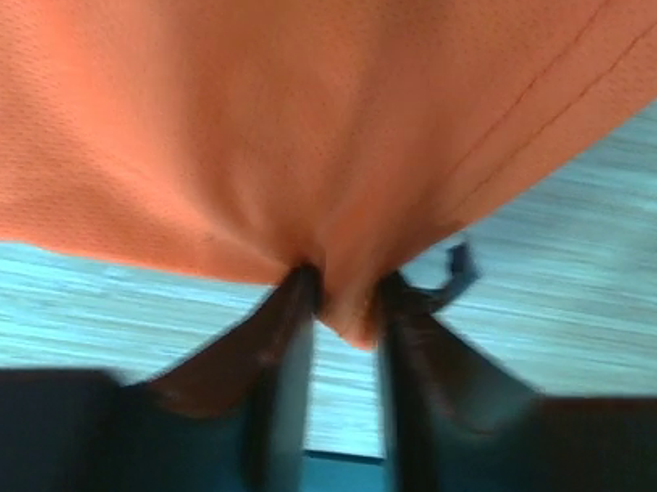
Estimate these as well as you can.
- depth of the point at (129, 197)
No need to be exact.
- around 13 centimetres
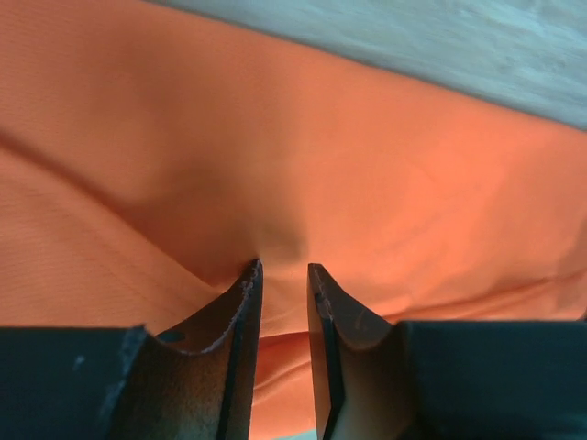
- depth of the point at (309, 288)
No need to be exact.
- around 13 centimetres
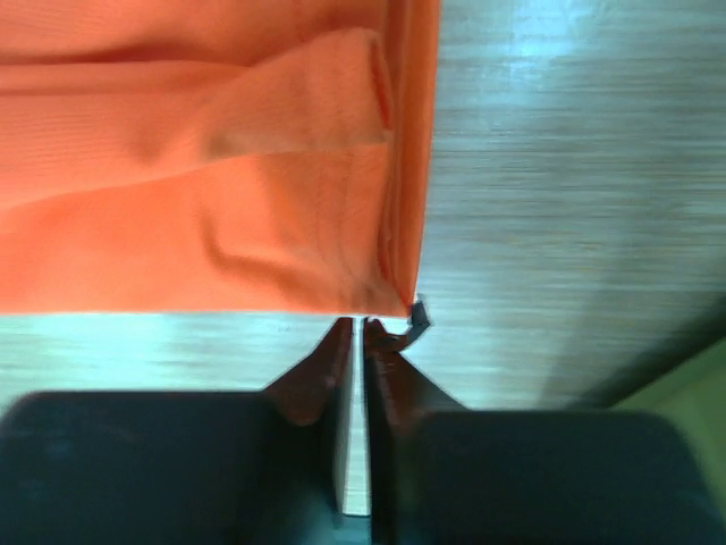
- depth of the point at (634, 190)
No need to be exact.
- around 12 centimetres
